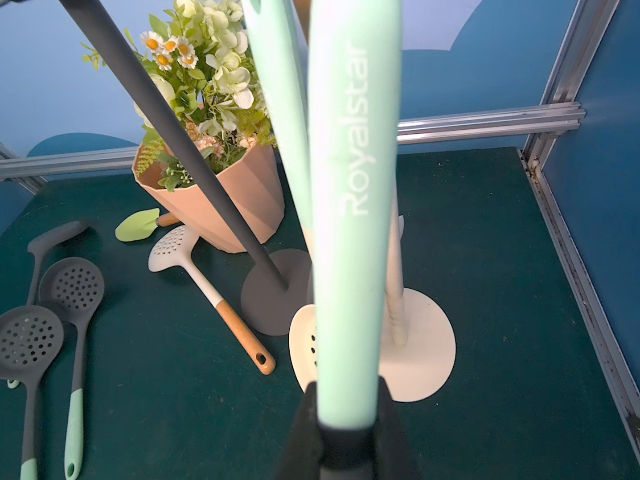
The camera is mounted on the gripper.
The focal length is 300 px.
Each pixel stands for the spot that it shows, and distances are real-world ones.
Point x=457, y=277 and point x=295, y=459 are 42 centimetres apart.
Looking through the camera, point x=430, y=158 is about 57 centimetres away.
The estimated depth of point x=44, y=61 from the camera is 56 centimetres.
